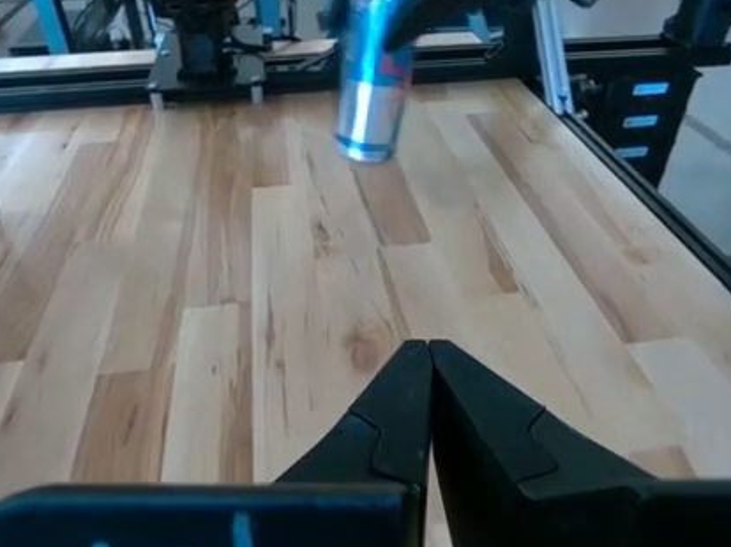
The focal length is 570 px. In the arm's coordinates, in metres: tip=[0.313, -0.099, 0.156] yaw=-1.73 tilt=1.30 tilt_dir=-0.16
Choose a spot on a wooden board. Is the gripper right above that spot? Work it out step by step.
Wooden board: pixel (203, 272)
Going straight down, the gripper lands: below the image
Error right in the image ≈ -0.132 m
Error up in the image ≈ 0.243 m
Image right, in the arm's axes = (cos(yaw), sin(yaw)) = (cos(-1.73), sin(-1.73)) = (-0.159, -0.987)
Image up, in the arm's axes = (-sin(yaw), cos(yaw)) = (0.987, -0.159)
Move = error right · image right + error up · image up = -0.132 · (-0.159, -0.987) + 0.243 · (0.987, -0.159) = (0.261, 0.092) m
New position = tip + move = (0.313, -0.099) + (0.261, 0.092) = (0.574, -0.007) m
Distance to move = √(0.261² + 0.092²) = 0.277 m
Lined up (within 0.02 m)? 0.277 ≥ 0.02, so no
